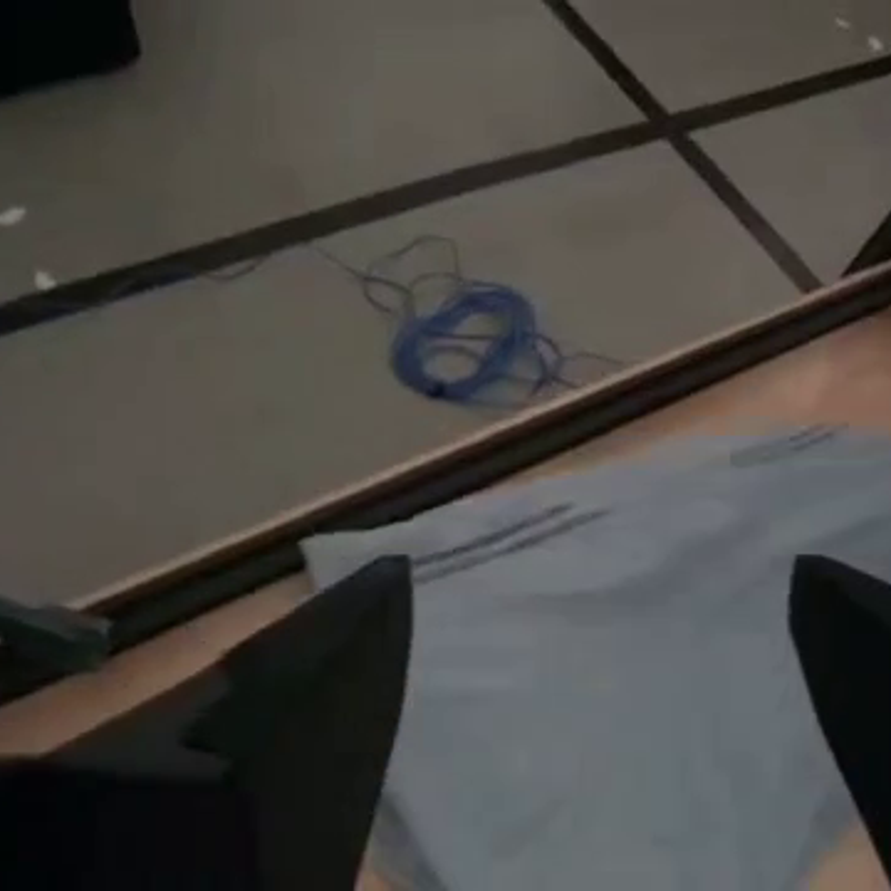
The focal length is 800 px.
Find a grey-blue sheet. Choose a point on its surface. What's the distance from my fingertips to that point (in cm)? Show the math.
Where the fingertips would meet: pixel (612, 593), depth ≈ 11.0 cm
Grey-blue sheet: pixel (654, 647), depth ≈ 41.4 cm
Forward = object depth - fingertip depth = 41.4 - 11.0 = 30.4 cm
Right of the fingertips ≈ 5.0 cm
Down from the fingertips ≈ 8.1 cm
Total distance = √(forward² + right² + down²) = √(30.4² + 5.0² + 8.1²) = 31.9 cm
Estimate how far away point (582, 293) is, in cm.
173.2
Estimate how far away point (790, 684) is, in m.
0.419
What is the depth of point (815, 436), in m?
0.504
